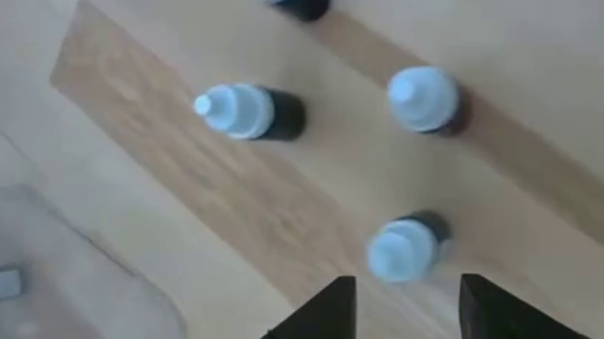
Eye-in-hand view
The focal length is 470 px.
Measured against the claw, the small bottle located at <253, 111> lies left.
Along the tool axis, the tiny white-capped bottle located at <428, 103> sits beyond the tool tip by 3.4 centimetres.
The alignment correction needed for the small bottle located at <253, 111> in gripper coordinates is 4.8 centimetres left and 3.5 centimetres up.
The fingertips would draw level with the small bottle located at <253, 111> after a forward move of 5.9 centimetres.
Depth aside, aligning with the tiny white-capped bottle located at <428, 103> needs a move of 0.6 centimetres right and 4.1 centimetres up.
